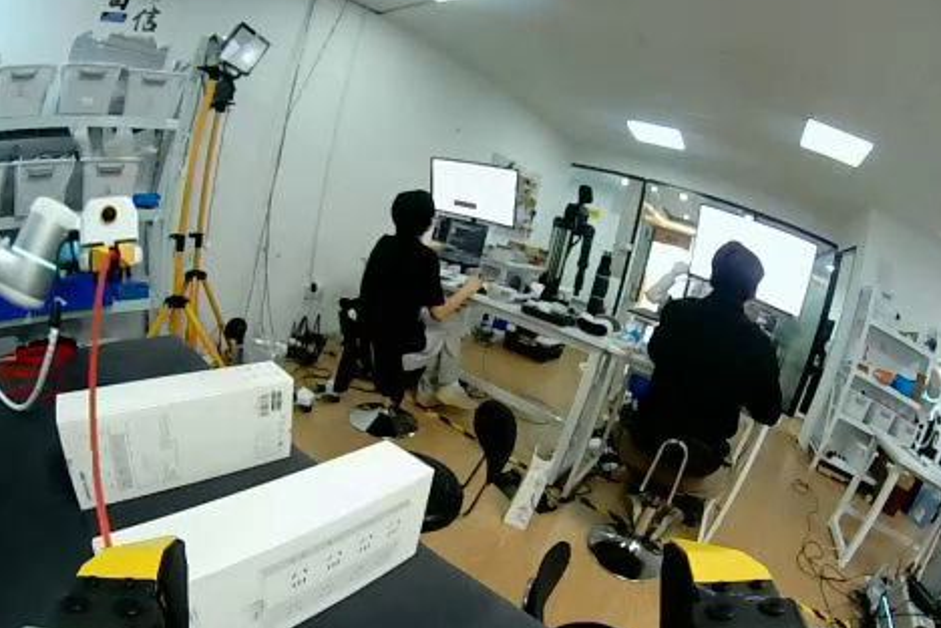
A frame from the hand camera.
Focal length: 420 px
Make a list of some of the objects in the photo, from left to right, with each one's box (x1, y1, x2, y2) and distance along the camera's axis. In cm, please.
- white cardboard box: [54, 362, 294, 509], 37.0 cm
- white storage bin: [82, 157, 141, 203], 123.3 cm
- white storage bin: [125, 68, 185, 119], 127.9 cm
- yellow tripod: [149, 76, 233, 366], 177.1 cm
- computer monitor: [430, 157, 519, 227], 233.5 cm

